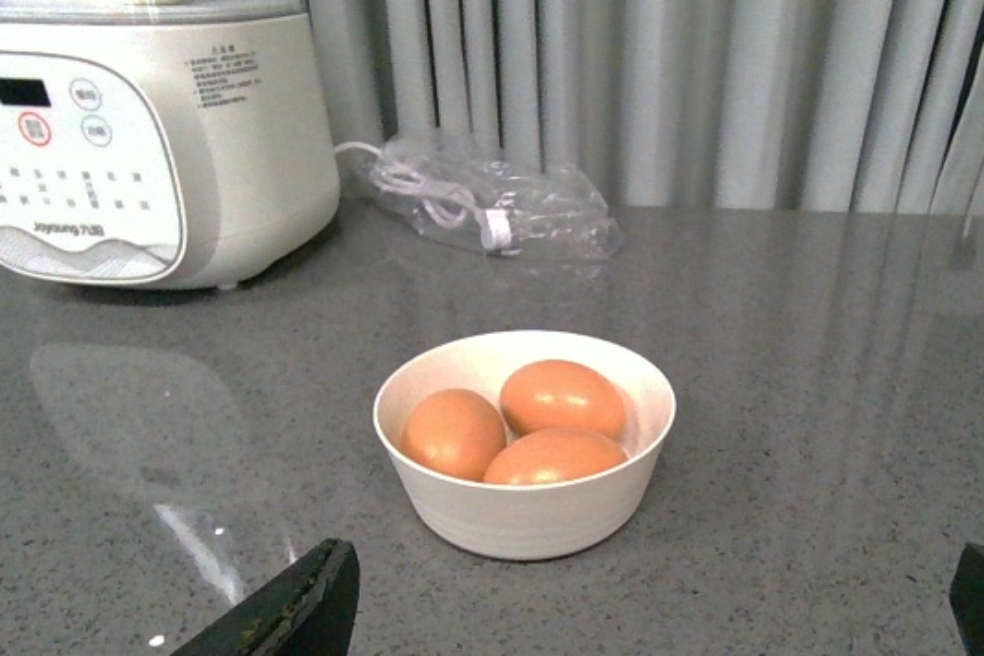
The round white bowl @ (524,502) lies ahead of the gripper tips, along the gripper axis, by 12.3 centimeters.
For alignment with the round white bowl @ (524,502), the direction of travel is left.
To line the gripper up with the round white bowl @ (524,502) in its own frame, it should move 2.9 centimeters to the left and 8.5 centimeters down.
